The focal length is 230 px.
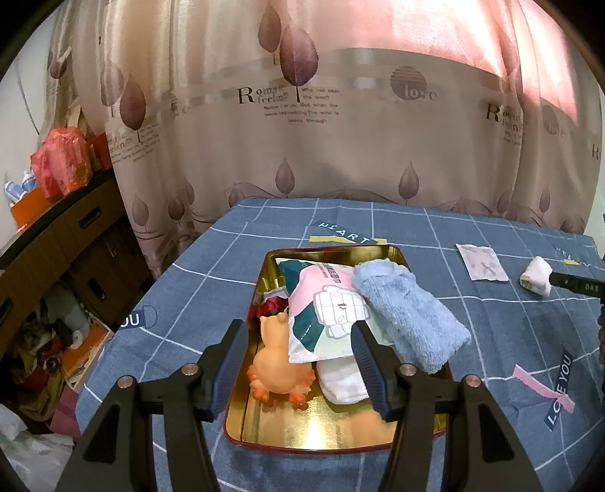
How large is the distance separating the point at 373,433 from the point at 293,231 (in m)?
0.359

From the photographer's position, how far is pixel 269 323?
201 millimetres

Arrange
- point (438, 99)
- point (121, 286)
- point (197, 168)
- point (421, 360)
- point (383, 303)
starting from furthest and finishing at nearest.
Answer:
point (121, 286), point (197, 168), point (438, 99), point (383, 303), point (421, 360)

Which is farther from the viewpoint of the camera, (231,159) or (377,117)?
(231,159)

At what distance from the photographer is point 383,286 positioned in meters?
0.174

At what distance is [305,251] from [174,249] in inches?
22.59

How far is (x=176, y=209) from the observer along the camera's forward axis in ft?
2.117

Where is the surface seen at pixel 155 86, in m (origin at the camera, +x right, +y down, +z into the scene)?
(-0.367, -0.451, 0.384)

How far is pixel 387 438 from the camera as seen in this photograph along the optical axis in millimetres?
143

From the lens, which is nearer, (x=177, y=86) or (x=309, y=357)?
(x=309, y=357)

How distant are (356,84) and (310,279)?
0.405 metres

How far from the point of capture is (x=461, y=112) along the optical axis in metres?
0.322

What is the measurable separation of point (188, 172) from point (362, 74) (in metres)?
0.459

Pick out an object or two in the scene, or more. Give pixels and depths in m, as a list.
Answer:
- orange rubber toy (280, 363): 0.174 m
- fluffy blue towel (408, 310): 0.162 m
- pink-green packet (325, 310): 0.171 m

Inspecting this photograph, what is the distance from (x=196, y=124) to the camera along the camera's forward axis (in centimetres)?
43.6

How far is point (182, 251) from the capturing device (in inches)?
28.31

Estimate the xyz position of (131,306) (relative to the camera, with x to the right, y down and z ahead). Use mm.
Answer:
(-630, 171, 702)

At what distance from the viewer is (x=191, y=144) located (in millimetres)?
464
